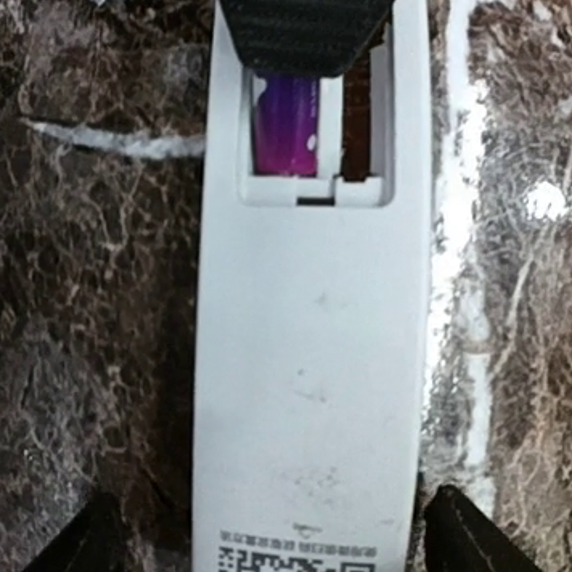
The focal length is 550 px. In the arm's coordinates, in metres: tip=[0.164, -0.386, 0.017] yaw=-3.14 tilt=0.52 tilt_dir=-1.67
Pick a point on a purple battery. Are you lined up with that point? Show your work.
Purple battery: pixel (290, 100)
Where the gripper would land: (277, 519)
Error right in the image: about 0.002 m
Error up in the image: about 0.072 m
Image right, in the arm's axes = (cos(yaw), sin(yaw)) = (cos(-3.14), sin(-3.14)) = (-1.000, -0.002)
Image up, in the arm's axes = (-sin(yaw), cos(yaw)) = (0.002, -1.000)
Move = error right * image right + error up * image up = 0.002 * (-1.000, -0.002) + 0.072 * (0.002, -1.000) = (-0.002, -0.072) m
New position = tip + move = (0.164, -0.386) + (-0.002, -0.072) = (0.162, -0.458) m
Length of the move = sqrt((-0.002)^2 + (-0.072)^2) = 0.072 m
Lined up (within 0.02 m)? 0.072 >= 0.02, so no
